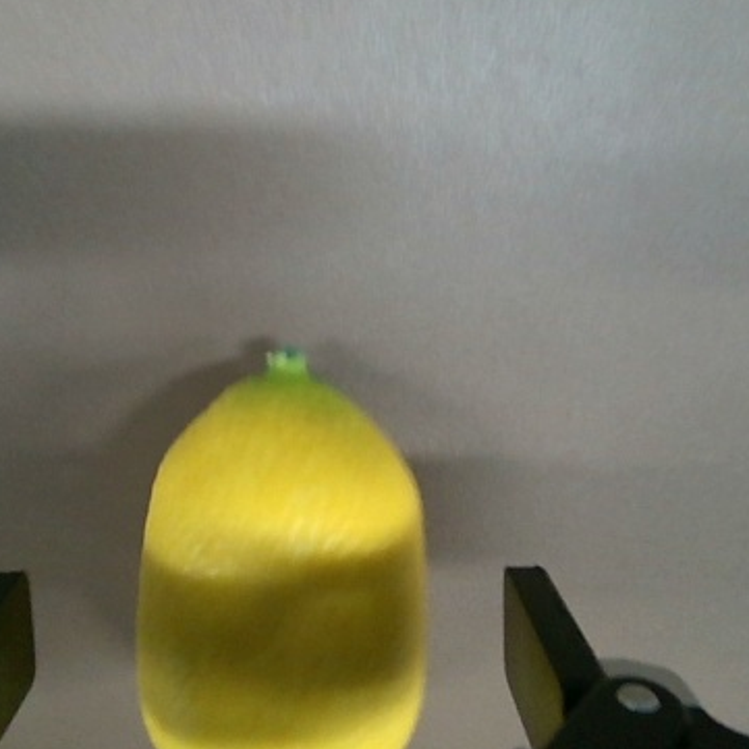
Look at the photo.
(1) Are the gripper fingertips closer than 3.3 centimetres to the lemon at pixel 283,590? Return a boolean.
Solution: True
